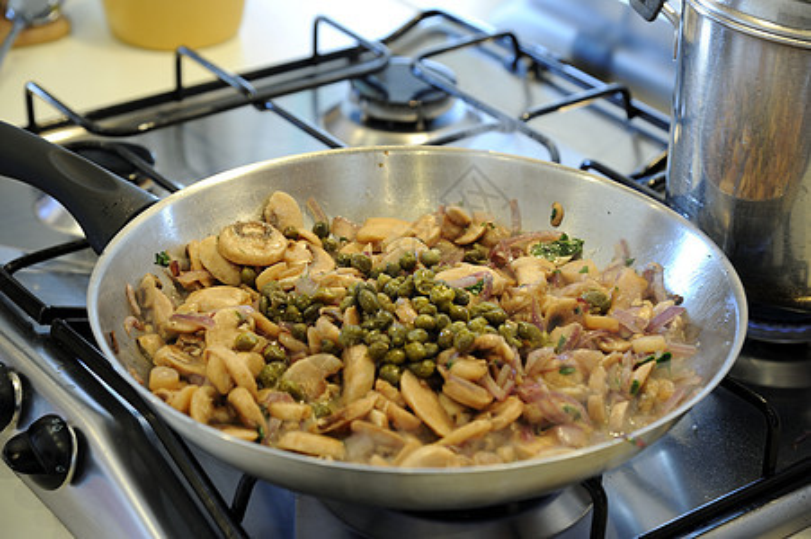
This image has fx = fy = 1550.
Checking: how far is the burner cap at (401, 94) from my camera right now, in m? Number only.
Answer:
0.984
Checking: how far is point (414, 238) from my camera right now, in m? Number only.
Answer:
0.804
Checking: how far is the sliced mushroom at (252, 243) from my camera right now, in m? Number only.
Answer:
0.772
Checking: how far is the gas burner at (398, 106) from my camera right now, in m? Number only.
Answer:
0.975
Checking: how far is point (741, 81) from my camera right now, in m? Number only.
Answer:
0.740
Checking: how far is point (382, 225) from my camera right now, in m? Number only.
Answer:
0.810
